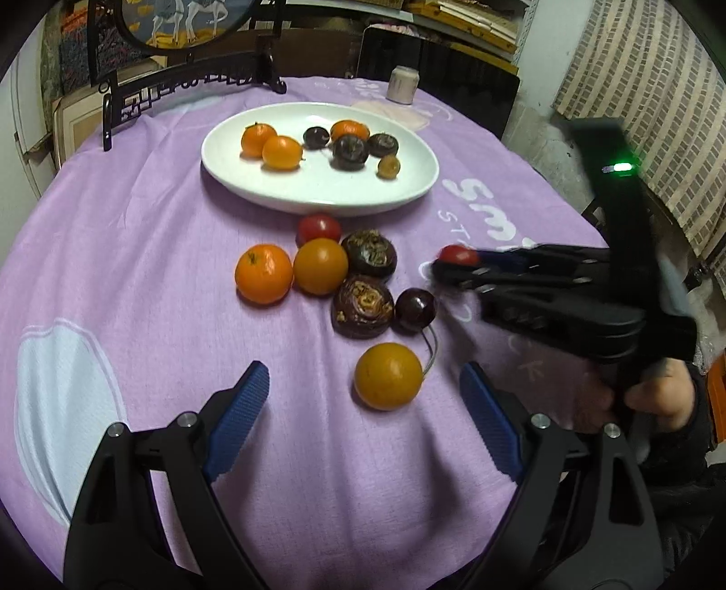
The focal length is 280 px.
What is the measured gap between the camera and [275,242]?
20.8 centimetres

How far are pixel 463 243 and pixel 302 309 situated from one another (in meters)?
0.17

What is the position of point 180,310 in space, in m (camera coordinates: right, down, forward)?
(-0.118, 0.015, 0.153)

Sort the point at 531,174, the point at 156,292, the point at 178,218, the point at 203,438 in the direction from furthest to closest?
the point at 531,174 > the point at 178,218 > the point at 156,292 > the point at 203,438

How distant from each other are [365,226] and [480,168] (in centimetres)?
26.1

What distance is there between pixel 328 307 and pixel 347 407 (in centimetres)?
6.6

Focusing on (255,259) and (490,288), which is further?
(255,259)

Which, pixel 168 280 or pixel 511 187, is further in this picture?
pixel 511 187

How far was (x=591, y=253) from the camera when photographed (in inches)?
5.26

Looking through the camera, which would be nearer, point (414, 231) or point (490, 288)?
point (490, 288)

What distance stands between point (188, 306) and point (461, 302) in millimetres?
198

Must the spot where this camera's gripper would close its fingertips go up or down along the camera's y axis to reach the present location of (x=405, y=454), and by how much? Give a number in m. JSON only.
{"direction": "down", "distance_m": 0.055}

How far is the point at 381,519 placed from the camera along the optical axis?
0.10 m

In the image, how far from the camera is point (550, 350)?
0.629ft

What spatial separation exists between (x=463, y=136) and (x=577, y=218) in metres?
0.26

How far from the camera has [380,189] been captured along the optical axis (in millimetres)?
270

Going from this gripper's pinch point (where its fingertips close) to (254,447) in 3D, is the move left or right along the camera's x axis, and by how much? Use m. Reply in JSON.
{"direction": "left", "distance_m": 0.055}

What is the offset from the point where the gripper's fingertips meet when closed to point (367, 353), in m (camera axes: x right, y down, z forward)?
(0.003, -0.001, 0.012)

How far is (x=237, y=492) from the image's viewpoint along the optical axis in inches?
3.94

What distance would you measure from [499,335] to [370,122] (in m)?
0.32

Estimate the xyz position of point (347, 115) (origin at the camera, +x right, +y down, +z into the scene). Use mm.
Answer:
(-22, -247, 343)

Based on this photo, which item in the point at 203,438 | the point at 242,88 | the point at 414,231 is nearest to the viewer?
the point at 203,438

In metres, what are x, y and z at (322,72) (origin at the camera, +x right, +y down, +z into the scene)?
(-0.180, -0.961, 0.965)

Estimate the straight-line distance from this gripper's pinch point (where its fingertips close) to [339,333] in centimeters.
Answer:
4.3

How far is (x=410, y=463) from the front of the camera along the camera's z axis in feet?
0.42

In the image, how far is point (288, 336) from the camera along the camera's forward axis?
16.3 centimetres

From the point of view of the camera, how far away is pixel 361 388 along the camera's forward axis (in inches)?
5.25
